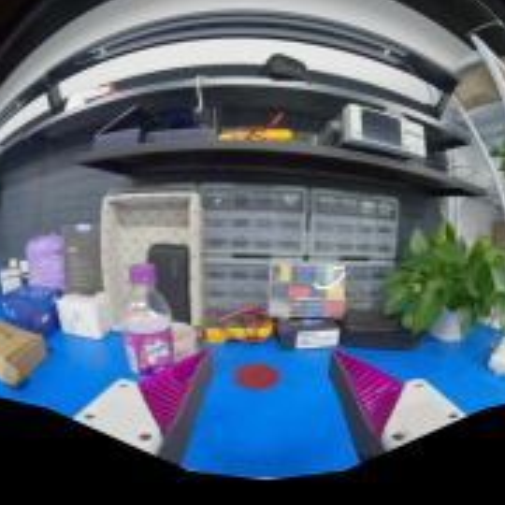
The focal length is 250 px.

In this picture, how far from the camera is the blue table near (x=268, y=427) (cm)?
28.6 cm
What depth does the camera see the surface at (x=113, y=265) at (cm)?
56.9 cm
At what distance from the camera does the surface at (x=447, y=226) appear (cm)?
47.5 cm
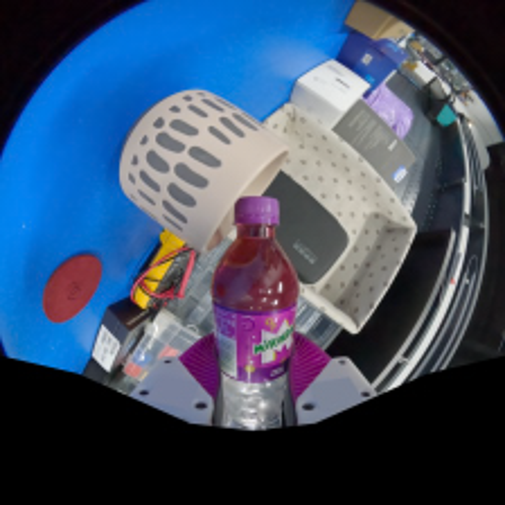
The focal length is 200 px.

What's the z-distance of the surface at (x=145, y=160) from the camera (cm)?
8.4 cm
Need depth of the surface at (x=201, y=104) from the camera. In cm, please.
8.5 cm
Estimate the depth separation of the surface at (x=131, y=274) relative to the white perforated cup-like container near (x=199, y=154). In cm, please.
16.6 cm
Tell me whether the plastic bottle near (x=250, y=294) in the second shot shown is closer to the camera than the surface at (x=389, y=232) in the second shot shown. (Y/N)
Y
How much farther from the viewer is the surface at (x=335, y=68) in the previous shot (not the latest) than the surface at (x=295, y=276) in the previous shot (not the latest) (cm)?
9.9 cm
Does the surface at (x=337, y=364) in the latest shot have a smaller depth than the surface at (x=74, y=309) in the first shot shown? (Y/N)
Y
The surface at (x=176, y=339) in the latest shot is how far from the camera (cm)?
30.3 cm
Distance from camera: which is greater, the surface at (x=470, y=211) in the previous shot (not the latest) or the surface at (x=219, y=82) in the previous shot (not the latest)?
the surface at (x=470, y=211) in the previous shot (not the latest)
